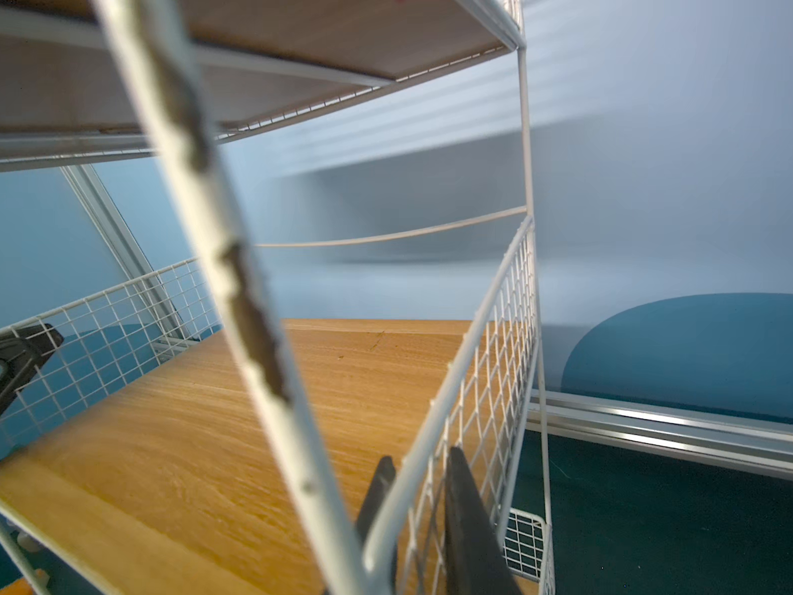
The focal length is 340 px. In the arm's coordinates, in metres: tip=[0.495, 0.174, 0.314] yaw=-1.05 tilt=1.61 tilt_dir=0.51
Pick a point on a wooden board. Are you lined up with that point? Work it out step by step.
Wooden board: pixel (147, 490)
Where the gripper would land, going straight down: (446, 590)
Offset right in the image ≈ -0.152 m
Offset up in the image ≈ 0.054 m
Image right, in the arm's axes = (cos(yaw), sin(yaw)) = (cos(-1.05), sin(-1.05)) = (0.498, -0.867)
Image up, in the arm's axes = (-sin(yaw), cos(yaw)) = (0.867, 0.498)
Move = offset right · image right + offset up · image up = -0.152 · (0.498, -0.867) + 0.054 · (0.867, 0.498) = (-0.029, 0.159) m
New position = tip + move = (0.495, 0.174) + (-0.029, 0.159) = (0.466, 0.333) m
Length of the move = √((-0.029)² + 0.159²) = 0.162 m
Lined up (within 0.02 m)? 0.162 ≥ 0.02, so no
